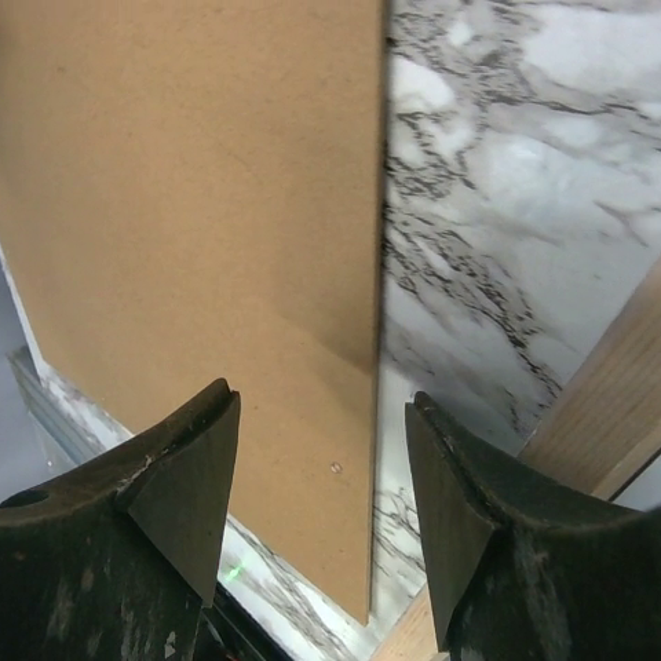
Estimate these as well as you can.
**Question:** Side of the brown board at (174, 154) with respect to the end effector: left or right?
[A] right
[B] left
**Answer:** B

**Question:** How far away along the pointing direction is the brown board at (174, 154) from the gripper fingertips?
[A] 17 millimetres
[B] 79 millimetres
[C] 47 millimetres
[D] 28 millimetres
**Answer:** B

